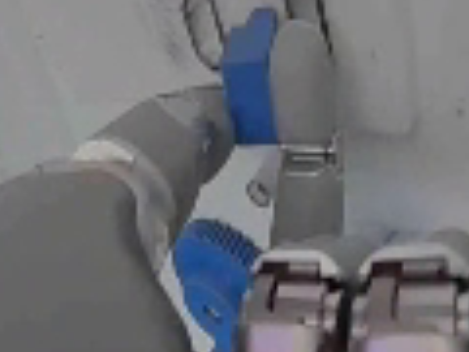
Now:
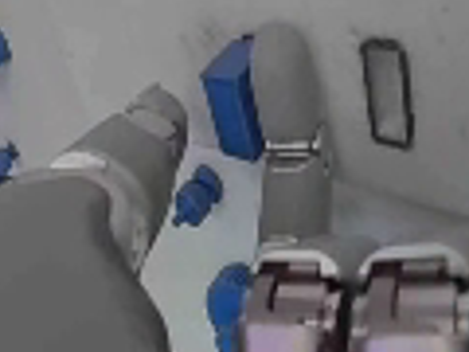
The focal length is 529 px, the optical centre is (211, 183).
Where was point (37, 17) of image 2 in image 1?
[6, 2]
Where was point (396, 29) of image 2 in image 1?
out of view
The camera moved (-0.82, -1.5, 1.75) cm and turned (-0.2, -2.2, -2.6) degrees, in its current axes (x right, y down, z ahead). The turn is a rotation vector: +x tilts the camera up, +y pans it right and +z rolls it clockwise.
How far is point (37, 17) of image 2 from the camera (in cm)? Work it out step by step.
Same point in image 1: (6, 2)
Lens distortion: too large to triangulate
Estimated depth ≈ 20.7 cm
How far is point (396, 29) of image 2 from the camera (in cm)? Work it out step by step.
Same point in image 1: out of view, so can't triangulate
Estimated depth ≈ 10.6 cm
